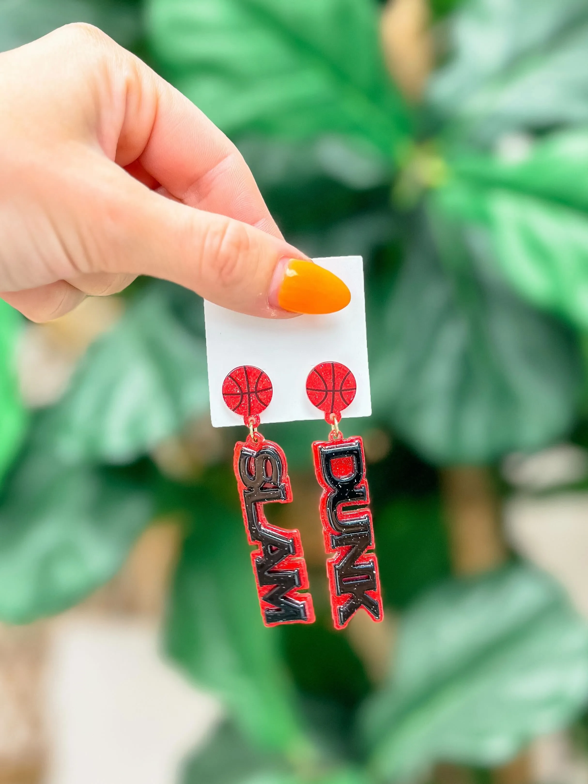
1. From the camera, how far is the red glitter basketball charm at column 331, row 387 (m)? Leave out the unit.
0.329
2. what is distance of the white earring card to the camera
I need it in m. Leave out the unit.
0.329
3. Tell me the distance from the viewpoint to the surface at column 3, row 182. I need it in m. Leave out the unit.
0.297
4. camera to the surface at column 91, row 77 distance pls
I need it in m. Leave out the unit.
0.310
5. What's the length of the vector from the white earring card at column 290, row 351 to the red glitter basketball charm at column 331, row 387 (m)? Leave out the unit.
0.016
6. Camera-to-surface at column 218, row 286 range (m)? Leave out the unit.
0.308
